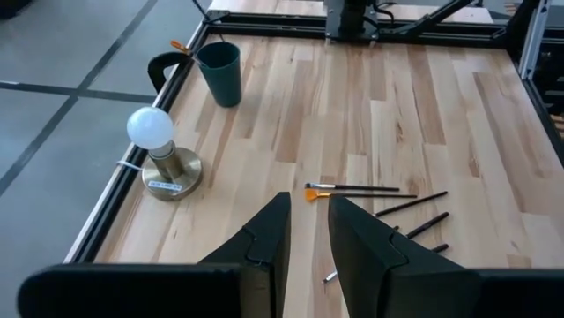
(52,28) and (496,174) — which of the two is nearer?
(496,174)

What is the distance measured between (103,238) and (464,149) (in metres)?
0.621

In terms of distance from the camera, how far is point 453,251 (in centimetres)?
40.6

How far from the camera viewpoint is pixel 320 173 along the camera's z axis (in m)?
0.488

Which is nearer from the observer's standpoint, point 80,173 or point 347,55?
point 347,55

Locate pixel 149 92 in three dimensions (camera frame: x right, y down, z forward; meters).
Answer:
(-0.896, -0.464, 1.892)

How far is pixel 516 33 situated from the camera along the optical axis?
633mm

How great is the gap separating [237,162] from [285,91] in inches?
7.89

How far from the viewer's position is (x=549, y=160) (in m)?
0.487

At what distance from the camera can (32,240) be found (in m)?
1.322

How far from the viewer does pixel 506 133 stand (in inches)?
20.56

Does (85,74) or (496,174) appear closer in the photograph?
(496,174)

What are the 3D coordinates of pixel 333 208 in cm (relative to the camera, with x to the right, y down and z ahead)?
(1.7, 1.6, 9.7)

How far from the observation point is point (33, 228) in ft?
4.450

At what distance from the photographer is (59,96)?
189.8 cm

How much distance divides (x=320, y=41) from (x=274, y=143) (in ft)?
1.102

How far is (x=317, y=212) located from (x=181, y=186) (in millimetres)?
222
